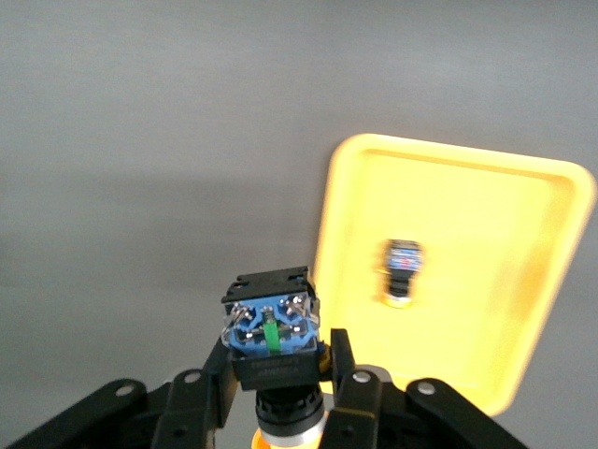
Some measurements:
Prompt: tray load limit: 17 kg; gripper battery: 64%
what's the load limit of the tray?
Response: the tray's load limit is 17 kg.

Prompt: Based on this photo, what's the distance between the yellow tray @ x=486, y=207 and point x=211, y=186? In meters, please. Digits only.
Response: 0.313

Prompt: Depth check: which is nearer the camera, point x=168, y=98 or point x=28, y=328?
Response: point x=168, y=98

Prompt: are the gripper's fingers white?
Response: no

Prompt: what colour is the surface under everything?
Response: plain grey

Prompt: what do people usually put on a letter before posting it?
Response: a stamp

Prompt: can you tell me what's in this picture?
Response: a black gripper holds a small black and blue electrical-looking part over a grey surface, next to a shallow tray with a similar part in it.

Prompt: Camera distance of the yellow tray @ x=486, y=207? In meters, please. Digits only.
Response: 0.401

